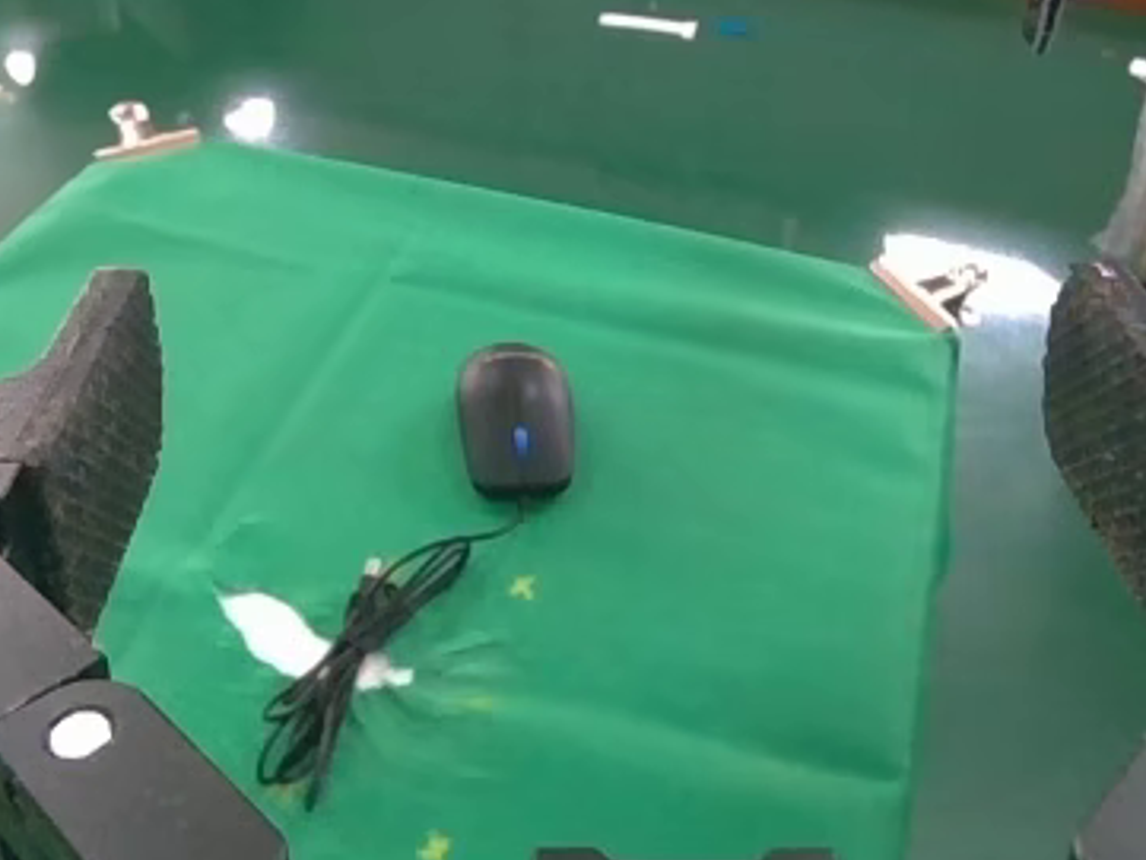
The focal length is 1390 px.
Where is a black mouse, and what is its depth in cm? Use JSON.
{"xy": [512, 395], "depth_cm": 69.6}
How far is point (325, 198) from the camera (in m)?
0.896
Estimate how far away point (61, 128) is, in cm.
233.5
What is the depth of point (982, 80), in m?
2.571
